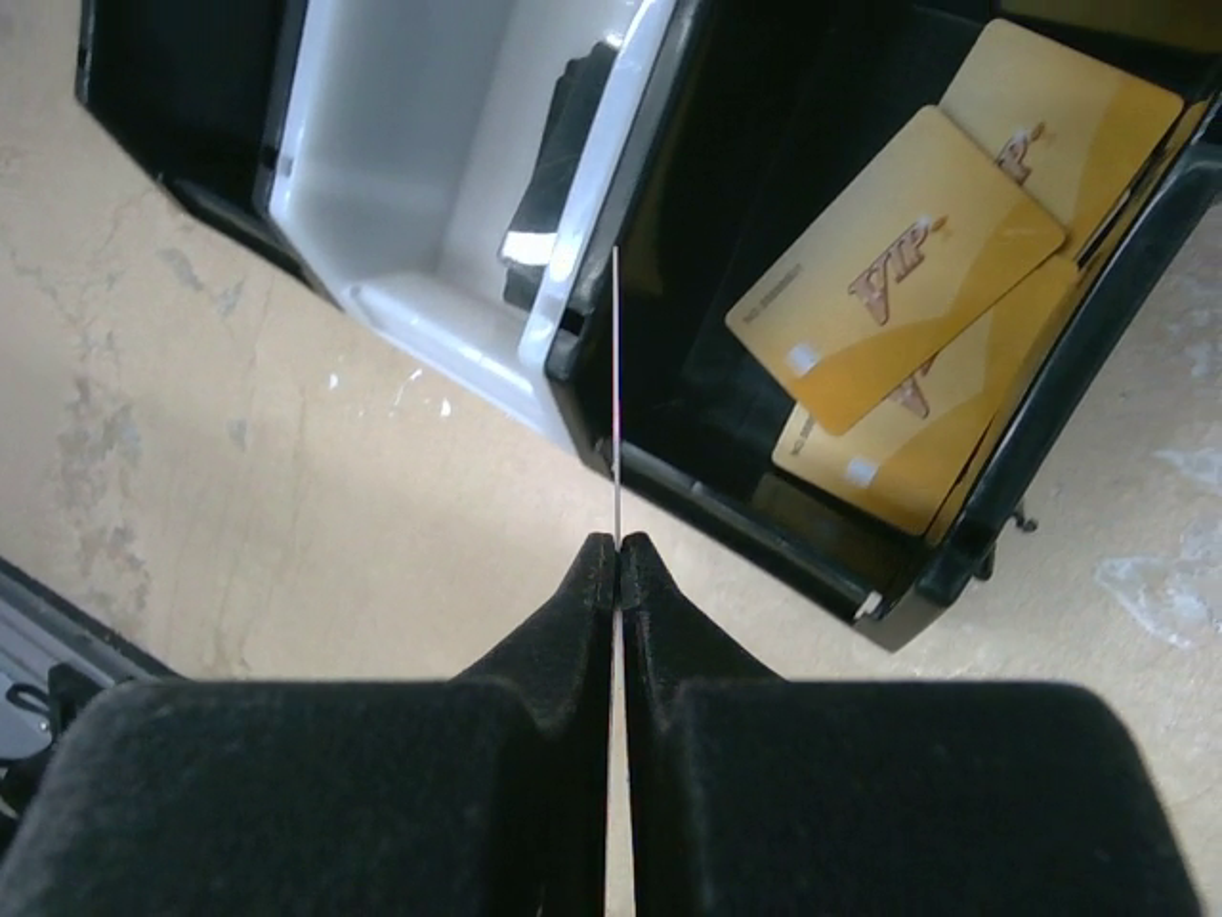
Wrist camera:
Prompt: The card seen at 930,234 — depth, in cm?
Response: 21.7

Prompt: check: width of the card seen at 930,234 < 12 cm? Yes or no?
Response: Yes.

